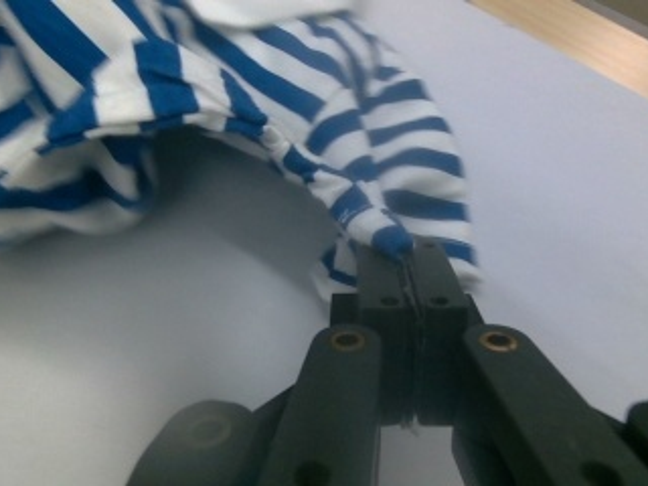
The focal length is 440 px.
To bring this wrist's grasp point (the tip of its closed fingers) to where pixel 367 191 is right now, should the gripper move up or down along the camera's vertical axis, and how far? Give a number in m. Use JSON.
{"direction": "up", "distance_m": 0.020}

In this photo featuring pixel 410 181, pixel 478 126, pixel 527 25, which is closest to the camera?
pixel 410 181

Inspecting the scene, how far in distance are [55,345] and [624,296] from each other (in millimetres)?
166

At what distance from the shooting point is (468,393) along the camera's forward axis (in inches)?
2.71

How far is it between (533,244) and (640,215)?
2.01 inches

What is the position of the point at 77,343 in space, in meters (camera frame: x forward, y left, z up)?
(0.114, 0.061, -0.025)

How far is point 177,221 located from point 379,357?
0.244ft

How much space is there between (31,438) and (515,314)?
0.420 ft

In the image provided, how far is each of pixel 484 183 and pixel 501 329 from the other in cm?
9.5

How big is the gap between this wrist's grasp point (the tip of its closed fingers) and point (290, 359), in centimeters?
3.5

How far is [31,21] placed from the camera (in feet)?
0.400

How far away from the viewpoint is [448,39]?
197 millimetres

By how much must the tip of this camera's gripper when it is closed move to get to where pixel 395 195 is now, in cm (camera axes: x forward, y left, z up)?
(2.0, -0.5, 2.1)

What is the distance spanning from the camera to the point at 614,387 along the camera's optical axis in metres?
0.121

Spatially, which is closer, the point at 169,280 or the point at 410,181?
the point at 169,280

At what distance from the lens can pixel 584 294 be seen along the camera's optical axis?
0.444 feet

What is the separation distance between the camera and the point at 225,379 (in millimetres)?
113

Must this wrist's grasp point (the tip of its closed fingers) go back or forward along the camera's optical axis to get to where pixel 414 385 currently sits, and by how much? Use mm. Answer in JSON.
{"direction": "back", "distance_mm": 32}

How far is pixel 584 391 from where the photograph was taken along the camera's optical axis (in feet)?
0.392

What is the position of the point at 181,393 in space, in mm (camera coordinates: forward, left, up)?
(111, 35, -37)

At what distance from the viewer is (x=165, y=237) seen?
0.113 metres

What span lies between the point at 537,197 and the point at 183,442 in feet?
0.471

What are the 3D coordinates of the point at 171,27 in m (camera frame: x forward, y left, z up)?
(0.159, 0.054, 0.076)

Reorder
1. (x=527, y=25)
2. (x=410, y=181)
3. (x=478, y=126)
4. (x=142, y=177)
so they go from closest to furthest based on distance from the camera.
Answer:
(x=142, y=177)
(x=410, y=181)
(x=478, y=126)
(x=527, y=25)

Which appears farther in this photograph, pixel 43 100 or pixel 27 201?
pixel 43 100

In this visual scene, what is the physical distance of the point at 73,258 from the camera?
0.370ft

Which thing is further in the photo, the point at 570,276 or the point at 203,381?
the point at 570,276
